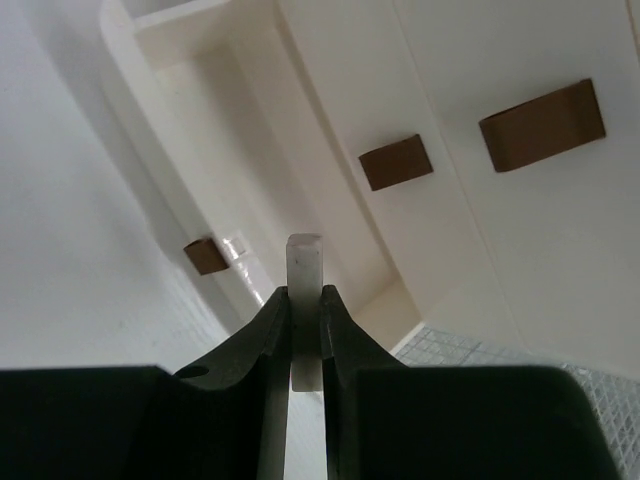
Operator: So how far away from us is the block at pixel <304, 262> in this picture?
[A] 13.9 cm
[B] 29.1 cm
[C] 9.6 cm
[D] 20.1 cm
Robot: A
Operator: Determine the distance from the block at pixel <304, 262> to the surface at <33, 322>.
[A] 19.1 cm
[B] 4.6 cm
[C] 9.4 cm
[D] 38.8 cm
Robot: A
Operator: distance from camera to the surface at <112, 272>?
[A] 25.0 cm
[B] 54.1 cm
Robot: A
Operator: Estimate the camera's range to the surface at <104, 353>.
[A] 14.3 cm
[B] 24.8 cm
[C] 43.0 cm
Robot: B
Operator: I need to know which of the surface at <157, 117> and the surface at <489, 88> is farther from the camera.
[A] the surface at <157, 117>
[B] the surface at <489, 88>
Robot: A
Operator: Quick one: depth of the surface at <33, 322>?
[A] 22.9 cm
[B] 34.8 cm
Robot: A
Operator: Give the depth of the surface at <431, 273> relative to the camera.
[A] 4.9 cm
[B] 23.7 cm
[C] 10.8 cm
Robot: B
